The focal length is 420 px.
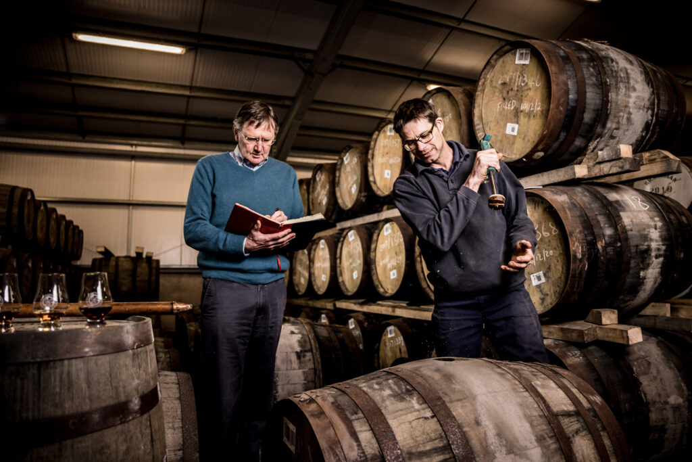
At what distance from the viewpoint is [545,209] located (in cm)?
256

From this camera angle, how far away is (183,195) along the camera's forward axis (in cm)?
1154

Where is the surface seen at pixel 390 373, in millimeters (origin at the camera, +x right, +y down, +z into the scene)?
(177, 561, 1657)

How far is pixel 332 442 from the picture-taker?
1343 millimetres

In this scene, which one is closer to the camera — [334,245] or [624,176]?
[624,176]

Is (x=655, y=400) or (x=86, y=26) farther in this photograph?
(x=86, y=26)

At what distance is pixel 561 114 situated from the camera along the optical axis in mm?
2504

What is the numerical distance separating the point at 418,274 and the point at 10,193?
528 cm

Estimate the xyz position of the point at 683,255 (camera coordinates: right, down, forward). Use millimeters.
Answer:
(2061, 149, 2570)

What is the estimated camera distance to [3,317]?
142cm

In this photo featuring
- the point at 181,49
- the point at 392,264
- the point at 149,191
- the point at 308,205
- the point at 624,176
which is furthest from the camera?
the point at 149,191

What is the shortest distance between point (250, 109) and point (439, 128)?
3.33ft

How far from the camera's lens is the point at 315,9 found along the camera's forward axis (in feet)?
22.4

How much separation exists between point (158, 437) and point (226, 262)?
3.42 feet

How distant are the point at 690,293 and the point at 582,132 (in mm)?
1912

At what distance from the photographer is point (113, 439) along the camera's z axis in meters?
1.10

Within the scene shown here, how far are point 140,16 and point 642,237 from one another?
759 centimetres

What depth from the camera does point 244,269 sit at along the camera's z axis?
2.18m

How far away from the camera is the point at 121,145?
1100 centimetres

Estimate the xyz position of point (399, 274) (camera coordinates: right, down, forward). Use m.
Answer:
(0.47, 0.39, 3.74)

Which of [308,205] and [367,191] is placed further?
[308,205]

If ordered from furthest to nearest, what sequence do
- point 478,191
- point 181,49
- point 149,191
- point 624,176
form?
1. point 149,191
2. point 181,49
3. point 624,176
4. point 478,191

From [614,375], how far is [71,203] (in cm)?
1200
